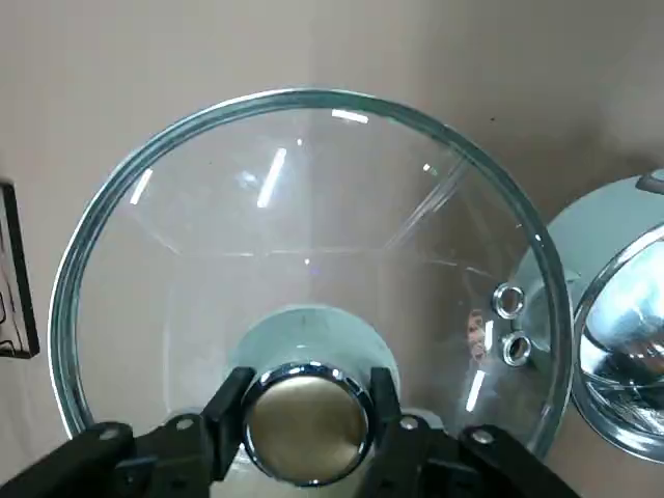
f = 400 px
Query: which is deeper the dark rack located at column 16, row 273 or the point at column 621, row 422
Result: the dark rack located at column 16, row 273
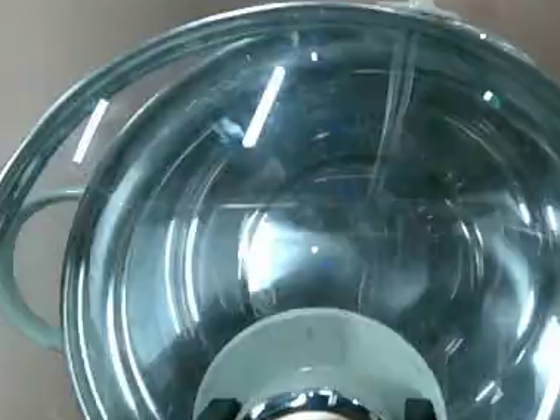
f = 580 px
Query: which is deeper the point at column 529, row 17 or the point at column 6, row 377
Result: the point at column 6, row 377
